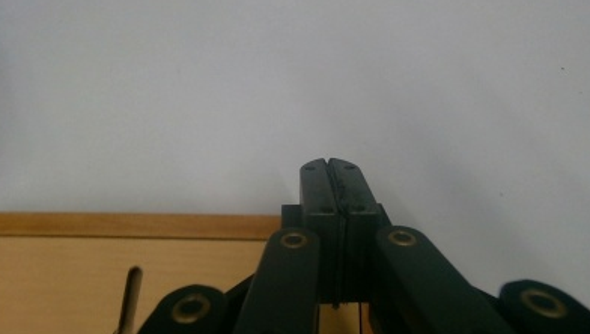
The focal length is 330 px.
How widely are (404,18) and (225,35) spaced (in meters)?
0.096

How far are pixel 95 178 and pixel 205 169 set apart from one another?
0.169ft

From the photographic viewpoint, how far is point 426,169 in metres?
0.142

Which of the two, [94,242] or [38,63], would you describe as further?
[38,63]

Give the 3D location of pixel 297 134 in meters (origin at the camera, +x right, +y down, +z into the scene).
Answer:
(0.001, -0.015, 0.152)

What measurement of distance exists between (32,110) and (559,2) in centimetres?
27.9

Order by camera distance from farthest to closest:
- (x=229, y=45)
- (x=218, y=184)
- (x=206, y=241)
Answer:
(x=229, y=45)
(x=218, y=184)
(x=206, y=241)

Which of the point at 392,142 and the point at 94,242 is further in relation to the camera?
the point at 392,142

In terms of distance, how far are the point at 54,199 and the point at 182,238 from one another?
75 millimetres

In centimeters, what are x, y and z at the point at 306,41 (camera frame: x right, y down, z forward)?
(0.6, -6.6, 17.0)

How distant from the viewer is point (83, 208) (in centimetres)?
14.7

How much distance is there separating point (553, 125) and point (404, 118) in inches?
2.62

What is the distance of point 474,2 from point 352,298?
174 millimetres

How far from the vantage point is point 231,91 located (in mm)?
162

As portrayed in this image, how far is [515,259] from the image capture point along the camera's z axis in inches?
5.00

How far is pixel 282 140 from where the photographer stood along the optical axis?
0.497ft

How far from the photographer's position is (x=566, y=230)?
0.129 metres

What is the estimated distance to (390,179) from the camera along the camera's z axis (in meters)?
0.142

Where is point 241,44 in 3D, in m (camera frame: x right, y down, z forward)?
(-0.028, -0.065, 0.172)

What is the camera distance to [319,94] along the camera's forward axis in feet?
0.521

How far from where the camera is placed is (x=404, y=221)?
13.5cm

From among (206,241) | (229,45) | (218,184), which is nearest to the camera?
(206,241)

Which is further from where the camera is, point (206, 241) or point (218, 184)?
point (218, 184)
